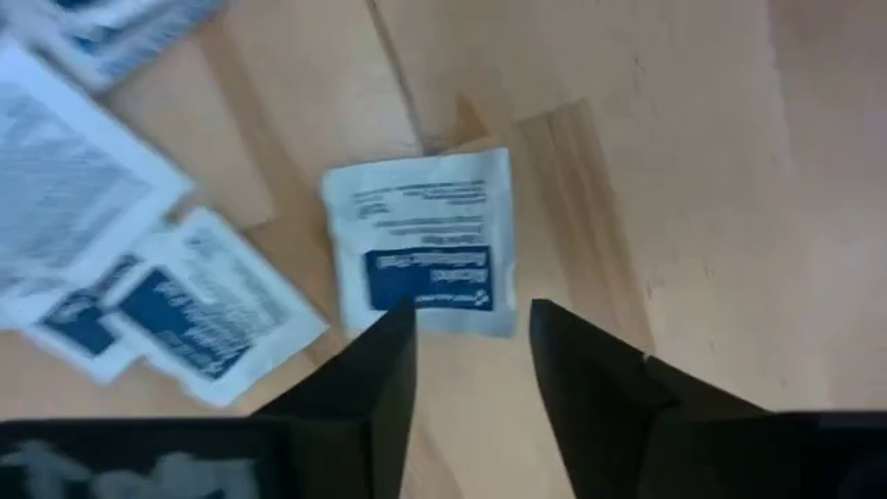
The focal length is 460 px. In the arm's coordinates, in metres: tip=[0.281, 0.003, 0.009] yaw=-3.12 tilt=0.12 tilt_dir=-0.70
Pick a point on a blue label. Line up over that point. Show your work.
Blue label: pixel (426, 259)
Going straight down, the gripper lands at: (486, 296)
Gap right in the image ≈ -0.018 m
Gap up in the image ≈ 0.010 m
Image right, in the arm's axes = (cos(yaw), sin(yaw)) = (cos(-3.12), sin(-3.12)) = (-1.000, -0.022)
Image up, in the arm's axes = (-sin(yaw), cos(yaw)) = (0.022, -1.000)
Move = gap right × image right + gap up × image up = -0.018 × (-1.000, -0.022) + 0.010 × (0.022, -1.000) = (0.018, -0.010) m
New position = tip + move = (0.281, 0.003) + (0.018, -0.010) = (0.299, -0.007) m
Distance to move = √(0.018² + (-0.010)²) = 0.021 m
Lined up before the move (within 0.02 m)? 0.021 ≥ 0.02, so no
